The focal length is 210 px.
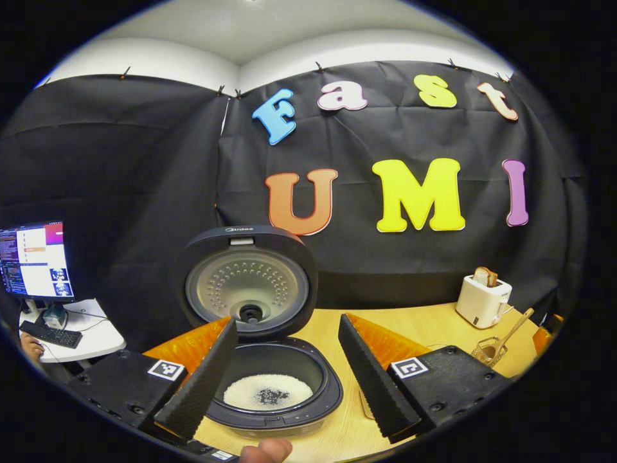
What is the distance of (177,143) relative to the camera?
724 millimetres

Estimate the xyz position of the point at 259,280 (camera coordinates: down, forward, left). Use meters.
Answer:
(0.083, 0.286, 0.071)

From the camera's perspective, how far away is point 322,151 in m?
0.76

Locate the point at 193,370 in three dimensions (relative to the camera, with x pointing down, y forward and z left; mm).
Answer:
(74, 62, 52)

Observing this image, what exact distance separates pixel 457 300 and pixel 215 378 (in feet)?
2.90

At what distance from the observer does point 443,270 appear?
0.61 m

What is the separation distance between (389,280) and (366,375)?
67.3 cm

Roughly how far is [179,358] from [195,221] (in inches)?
36.00

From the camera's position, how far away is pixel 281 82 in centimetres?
78.6

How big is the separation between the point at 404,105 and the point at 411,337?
915 millimetres

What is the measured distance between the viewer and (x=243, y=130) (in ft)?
2.92

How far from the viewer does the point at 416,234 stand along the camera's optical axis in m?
0.64

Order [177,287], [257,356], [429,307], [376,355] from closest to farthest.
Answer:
[376,355], [177,287], [257,356], [429,307]

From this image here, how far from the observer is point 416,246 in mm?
639

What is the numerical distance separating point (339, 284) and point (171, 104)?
47.44 inches

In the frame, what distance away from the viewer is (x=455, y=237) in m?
0.58

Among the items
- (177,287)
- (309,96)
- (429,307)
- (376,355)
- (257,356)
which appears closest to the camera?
(376,355)

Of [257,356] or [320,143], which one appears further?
[320,143]

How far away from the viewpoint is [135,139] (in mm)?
539

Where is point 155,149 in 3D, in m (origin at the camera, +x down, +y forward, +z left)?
(-0.416, 0.637, 0.659)

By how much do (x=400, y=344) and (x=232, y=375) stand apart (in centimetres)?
35.0

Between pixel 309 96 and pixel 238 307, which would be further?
pixel 309 96
